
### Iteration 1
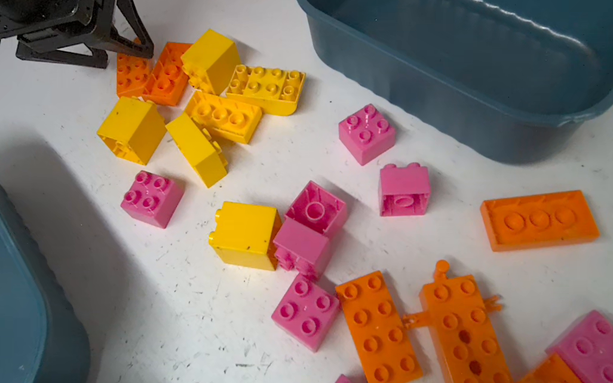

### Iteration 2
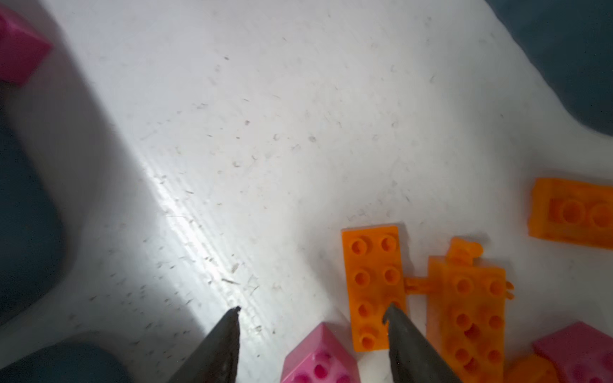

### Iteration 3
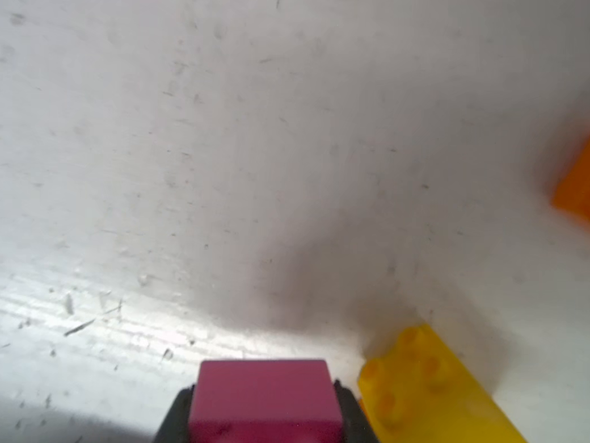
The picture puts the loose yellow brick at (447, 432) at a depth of 112 mm.
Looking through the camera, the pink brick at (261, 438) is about 78 mm away.
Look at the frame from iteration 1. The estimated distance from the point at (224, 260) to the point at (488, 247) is 181 mm.
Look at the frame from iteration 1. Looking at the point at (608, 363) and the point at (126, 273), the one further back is the point at (126, 273).
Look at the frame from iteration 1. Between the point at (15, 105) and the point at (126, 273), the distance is 225 mm.
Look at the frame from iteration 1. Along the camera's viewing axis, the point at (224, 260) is 284 mm out.
